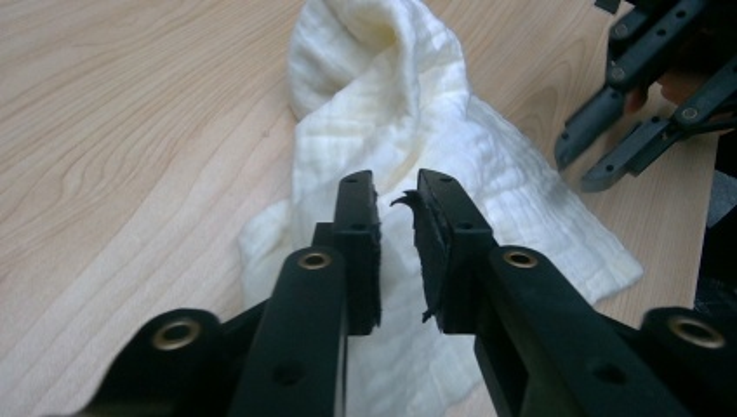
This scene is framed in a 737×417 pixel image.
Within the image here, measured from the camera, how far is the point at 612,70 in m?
0.185

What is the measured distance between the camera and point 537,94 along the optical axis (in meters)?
0.261

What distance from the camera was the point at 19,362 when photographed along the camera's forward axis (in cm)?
13.4

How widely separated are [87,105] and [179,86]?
4.6 centimetres

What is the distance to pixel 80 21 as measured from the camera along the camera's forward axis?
0.223 metres

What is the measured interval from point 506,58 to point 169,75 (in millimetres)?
227

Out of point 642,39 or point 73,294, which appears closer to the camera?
point 73,294

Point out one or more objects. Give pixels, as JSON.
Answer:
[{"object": "cloth", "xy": [391, 105]}]

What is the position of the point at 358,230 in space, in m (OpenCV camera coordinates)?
(-0.002, 0.005, 0.082)

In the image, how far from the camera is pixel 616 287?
0.192 metres

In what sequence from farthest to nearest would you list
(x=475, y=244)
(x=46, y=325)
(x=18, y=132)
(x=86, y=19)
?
(x=86, y=19)
(x=18, y=132)
(x=46, y=325)
(x=475, y=244)

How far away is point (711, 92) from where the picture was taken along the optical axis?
163 mm

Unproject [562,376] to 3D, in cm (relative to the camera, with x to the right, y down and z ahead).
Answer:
(2.5, 2.2, 4.9)

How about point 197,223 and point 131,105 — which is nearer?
point 197,223

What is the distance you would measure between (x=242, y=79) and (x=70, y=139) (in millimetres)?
92

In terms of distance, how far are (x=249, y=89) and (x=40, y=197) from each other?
11.3 cm

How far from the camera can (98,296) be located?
0.149 m

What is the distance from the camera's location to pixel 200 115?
203mm
